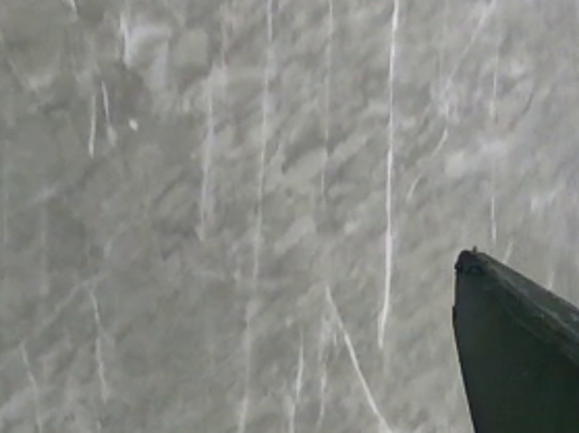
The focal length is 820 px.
[request] Which is closer: the surface at [50, 40], the surface at [266, 313]?
[reply] The surface at [50, 40].
[request] Of the surface at [407, 241] and the surface at [221, 245], which has the smaller depth?
[reply] The surface at [221, 245].
[request] Let me know the depth of the surface at [81, 44].
[reply] 32.3 cm.
[request] I want to know how far the surface at [173, 411] is from the camera.
[reply] 36.0 cm.
[request] From the camera, how far is the surface at [158, 222]?
[reply] 34.8 cm.
[request] Judging from the image, how far is the surface at [173, 411] from the surface at [81, 44]?
[reply] 16.3 cm.
